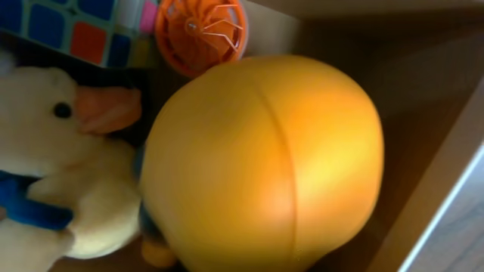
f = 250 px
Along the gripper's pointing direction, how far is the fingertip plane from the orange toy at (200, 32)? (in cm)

Around 7.4cm

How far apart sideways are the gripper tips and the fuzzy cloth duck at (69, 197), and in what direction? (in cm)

Left by 7.6cm

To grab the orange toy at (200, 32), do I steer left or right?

Left

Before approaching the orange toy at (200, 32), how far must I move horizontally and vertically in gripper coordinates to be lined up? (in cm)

Left by 2.3cm, up by 6.4cm

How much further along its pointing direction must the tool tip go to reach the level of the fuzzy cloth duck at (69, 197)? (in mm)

Around 13mm

